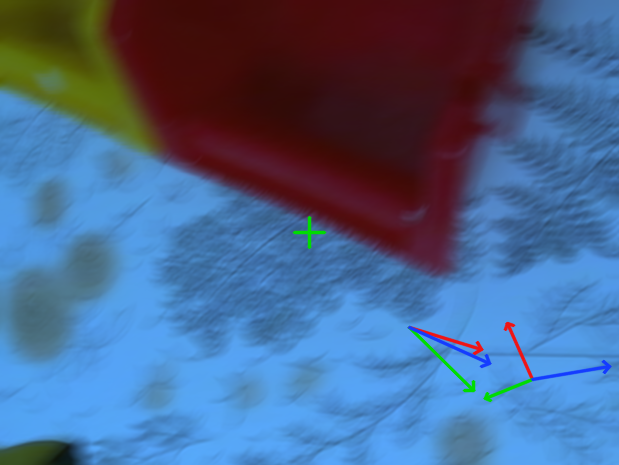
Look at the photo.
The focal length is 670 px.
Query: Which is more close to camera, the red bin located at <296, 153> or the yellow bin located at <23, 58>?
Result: The red bin.
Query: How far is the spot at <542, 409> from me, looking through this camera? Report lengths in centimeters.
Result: Approx. 23.3 cm.
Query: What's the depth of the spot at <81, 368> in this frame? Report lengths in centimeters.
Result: Approx. 32.5 cm.
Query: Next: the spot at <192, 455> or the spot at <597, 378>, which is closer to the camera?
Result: The spot at <597, 378>.
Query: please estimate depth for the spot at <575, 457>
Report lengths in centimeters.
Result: Approx. 22.9 cm.
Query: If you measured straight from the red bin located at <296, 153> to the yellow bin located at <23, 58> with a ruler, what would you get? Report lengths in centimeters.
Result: Approx. 12.9 cm.
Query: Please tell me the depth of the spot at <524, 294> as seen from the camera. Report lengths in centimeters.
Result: Approx. 23.4 cm.
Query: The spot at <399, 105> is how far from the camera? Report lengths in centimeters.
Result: Approx. 24.9 cm.
